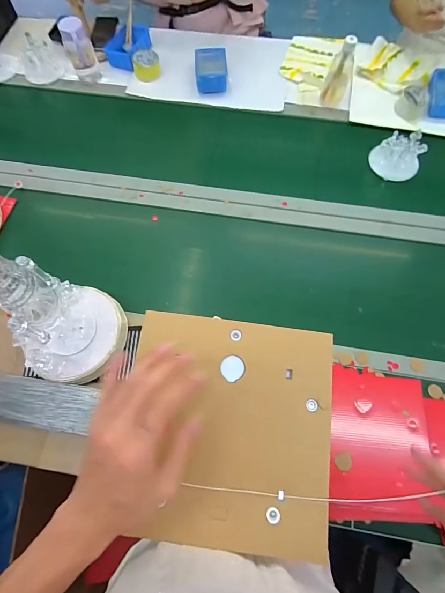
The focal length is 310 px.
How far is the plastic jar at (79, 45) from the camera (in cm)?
91.8
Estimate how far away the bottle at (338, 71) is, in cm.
86.6
